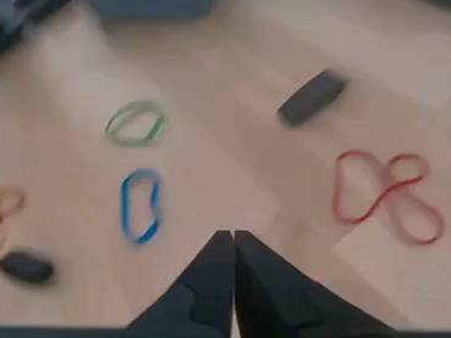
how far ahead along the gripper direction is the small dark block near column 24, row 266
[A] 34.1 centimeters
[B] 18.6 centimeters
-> B
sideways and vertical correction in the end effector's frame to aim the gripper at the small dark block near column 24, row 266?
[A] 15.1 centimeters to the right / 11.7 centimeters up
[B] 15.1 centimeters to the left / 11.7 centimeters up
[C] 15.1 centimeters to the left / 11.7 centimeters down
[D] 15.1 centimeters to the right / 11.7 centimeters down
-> C
